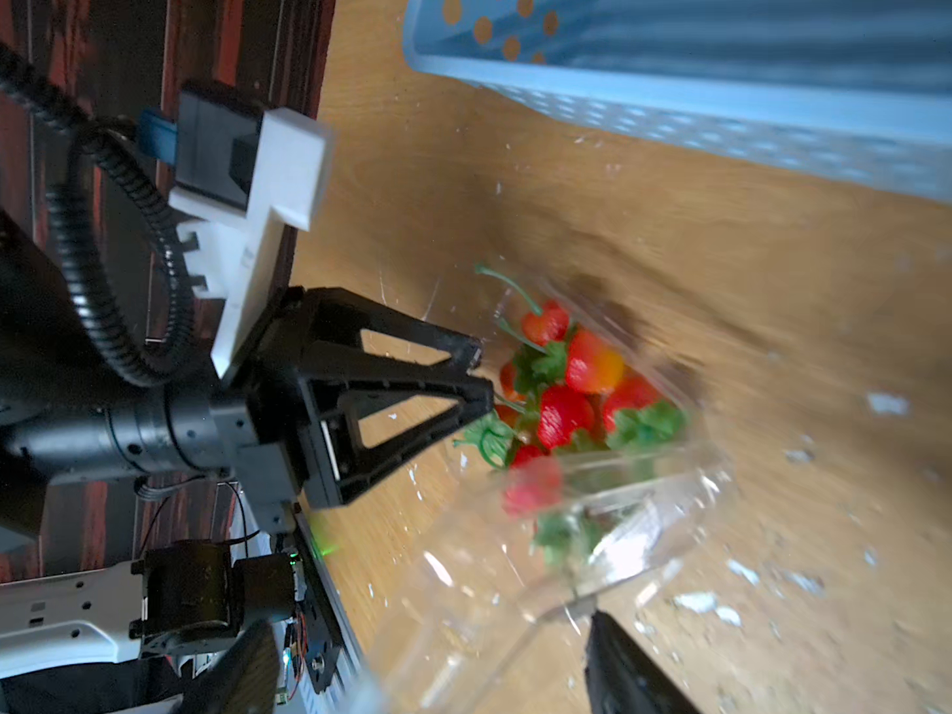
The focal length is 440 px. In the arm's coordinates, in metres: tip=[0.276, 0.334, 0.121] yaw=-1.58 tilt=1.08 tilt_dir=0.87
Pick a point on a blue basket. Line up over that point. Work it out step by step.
Blue basket: pixel (924, 124)
Going straight down, the gripper lands at: (676, 568)
Gap right in the image ≈ 0.077 m
Gap up in the image ≈ 0.079 m
Image right, in the arm's axes = (cos(yaw), sin(yaw)) = (cos(-1.58), sin(-1.58)) = (-0.009, -1.000)
Image up, in the arm's axes = (-sin(yaw), cos(yaw)) = (1.000, -0.009)
Move = gap right × image right + gap up × image up = 0.077 × (-0.009, -1.000) + 0.079 × (1.000, -0.009) = (0.078, -0.078) m
Goal = tip + move = (0.276, 0.334) + (0.078, -0.078) = (0.354, 0.256) m
Distance to move = √(0.078² + (-0.078)²) = 0.110 m
Lined up to begin with (within 0.02 m)? 0.110 ≥ 0.02, so no
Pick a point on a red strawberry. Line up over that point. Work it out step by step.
Red strawberry: pixel (566, 413)
Going straight down, the gripper lands at: (676, 568)
Gap right in the image ≈ -0.025 m
Gap up in the image ≈ 0.053 m
Image right, in the arm's axes = (cos(yaw), sin(yaw)) = (cos(-1.58), sin(-1.58)) = (-0.009, -1.000)
Image up, in the arm's axes = (-sin(yaw), cos(yaw)) = (1.000, -0.009)
Move = gap right × image right + gap up × image up = -0.025 × (-0.009, -1.000) + 0.053 × (1.000, -0.009) = (0.053, 0.025) m
Goal = tip + move = (0.276, 0.334) + (0.053, 0.025) = (0.329, 0.359) m
Distance to move = √(0.053² + 0.025²) = 0.059 m
Lined up to begin with (within 0.02 m)? 0.059 ≥ 0.02, so no
